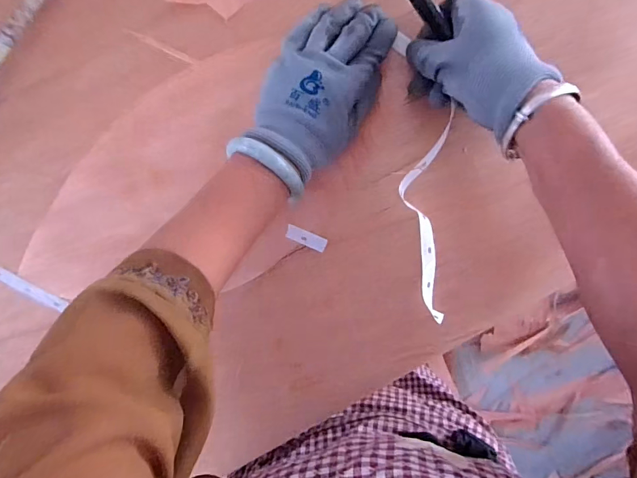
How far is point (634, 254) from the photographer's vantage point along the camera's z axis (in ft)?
0.773

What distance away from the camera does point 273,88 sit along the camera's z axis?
1.066 feet

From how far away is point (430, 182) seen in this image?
0.365 meters

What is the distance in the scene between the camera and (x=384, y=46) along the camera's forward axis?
341 mm

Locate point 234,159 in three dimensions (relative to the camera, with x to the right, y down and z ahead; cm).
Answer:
(-6.5, -6.1, 30.6)

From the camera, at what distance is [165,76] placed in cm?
36.0

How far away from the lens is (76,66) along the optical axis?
36.0cm

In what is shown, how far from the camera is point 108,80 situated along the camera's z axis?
0.363 m

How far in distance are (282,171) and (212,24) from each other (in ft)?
0.530

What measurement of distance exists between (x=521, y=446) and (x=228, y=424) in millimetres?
1243

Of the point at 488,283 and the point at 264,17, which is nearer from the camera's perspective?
the point at 264,17

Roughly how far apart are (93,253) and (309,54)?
270 millimetres

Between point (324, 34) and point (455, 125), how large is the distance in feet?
0.450

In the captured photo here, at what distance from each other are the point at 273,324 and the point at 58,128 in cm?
27.5

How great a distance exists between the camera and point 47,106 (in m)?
0.364

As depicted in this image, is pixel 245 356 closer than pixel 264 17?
No

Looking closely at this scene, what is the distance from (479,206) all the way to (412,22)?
0.565 ft

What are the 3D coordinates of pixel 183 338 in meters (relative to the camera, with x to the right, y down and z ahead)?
(-0.083, 0.061, 0.244)

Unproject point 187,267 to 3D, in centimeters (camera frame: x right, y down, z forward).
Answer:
(-8.5, 1.8, 25.6)

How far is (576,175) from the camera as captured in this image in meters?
0.247
